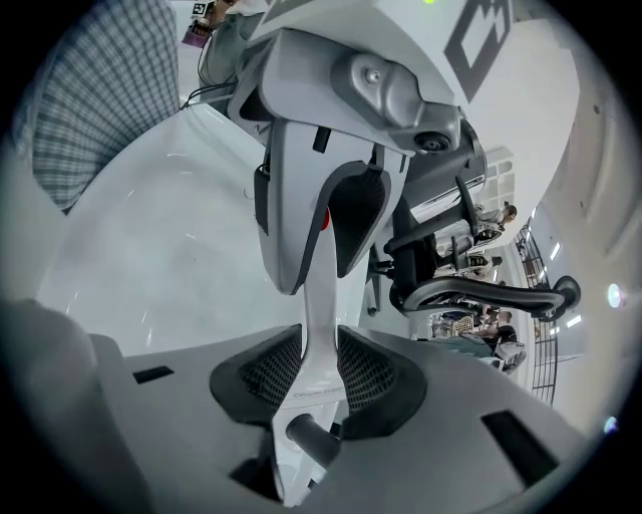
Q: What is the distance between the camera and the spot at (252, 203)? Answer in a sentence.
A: Measured from the camera, the spot at (252, 203) is 19.5 centimetres away.
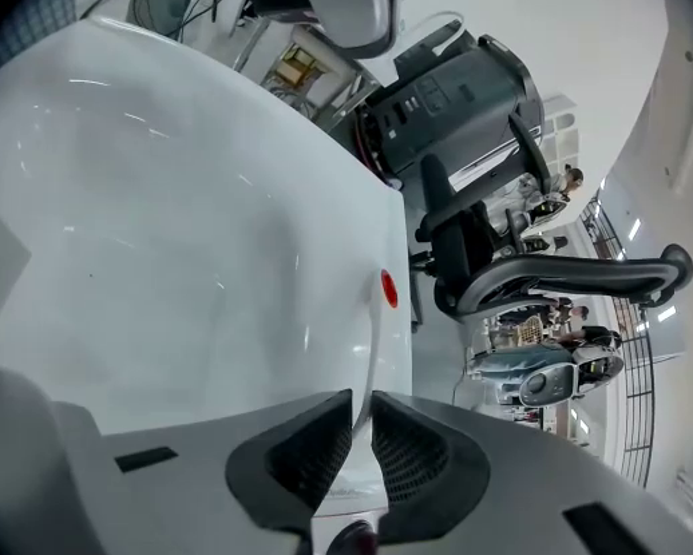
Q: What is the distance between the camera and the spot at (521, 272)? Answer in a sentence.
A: Measured from the camera, the spot at (521, 272) is 41.5 centimetres away.
